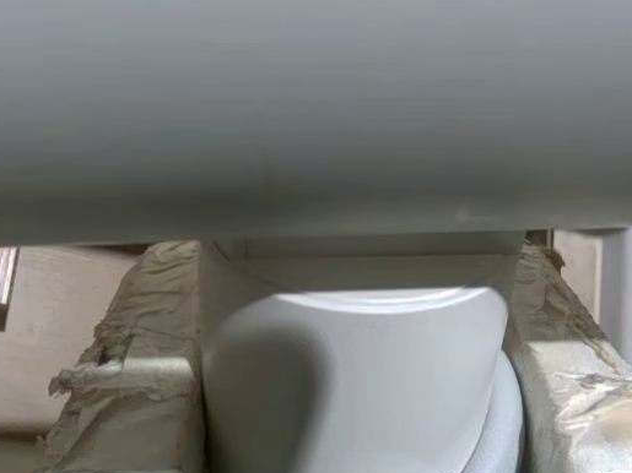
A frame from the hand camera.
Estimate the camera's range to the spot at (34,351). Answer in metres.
~0.705 m
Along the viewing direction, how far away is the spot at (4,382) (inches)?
~27.1 in
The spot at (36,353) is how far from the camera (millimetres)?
~705 mm
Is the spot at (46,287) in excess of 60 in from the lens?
no
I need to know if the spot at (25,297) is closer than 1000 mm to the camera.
yes
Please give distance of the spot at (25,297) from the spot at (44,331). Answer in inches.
~1.4 in
